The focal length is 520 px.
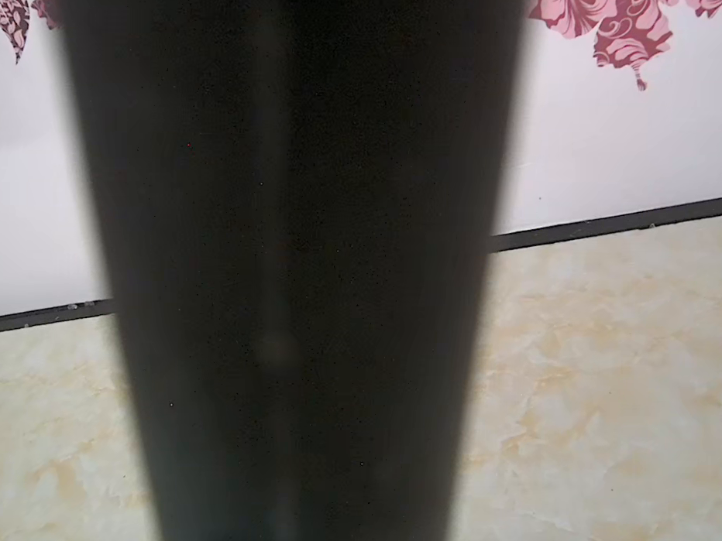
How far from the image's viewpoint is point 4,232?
0.577 metres

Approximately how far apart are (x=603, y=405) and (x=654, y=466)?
53 mm

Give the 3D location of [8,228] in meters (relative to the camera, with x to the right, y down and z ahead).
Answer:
(-0.416, -0.046, 0.572)

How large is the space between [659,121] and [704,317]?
0.592 feet

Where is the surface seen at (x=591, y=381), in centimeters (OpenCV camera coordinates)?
(18.8, 8.6, 45.3)

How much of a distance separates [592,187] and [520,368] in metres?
0.215

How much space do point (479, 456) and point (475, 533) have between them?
0.187 ft

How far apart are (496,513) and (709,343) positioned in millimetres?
224

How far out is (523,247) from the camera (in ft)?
1.903

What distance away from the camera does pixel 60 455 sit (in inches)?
19.65

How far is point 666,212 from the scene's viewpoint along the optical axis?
573mm

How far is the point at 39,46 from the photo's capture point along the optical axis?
441 millimetres

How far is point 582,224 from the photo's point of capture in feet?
1.929

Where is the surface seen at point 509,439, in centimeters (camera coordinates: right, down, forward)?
(11.7, 12.8, 43.4)

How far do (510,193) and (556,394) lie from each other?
21.2 centimetres

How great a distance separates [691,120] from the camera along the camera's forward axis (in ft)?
1.746

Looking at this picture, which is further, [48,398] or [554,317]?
[48,398]

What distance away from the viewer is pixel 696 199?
1.922ft

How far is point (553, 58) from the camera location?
488 millimetres

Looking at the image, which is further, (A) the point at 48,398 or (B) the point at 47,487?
(A) the point at 48,398
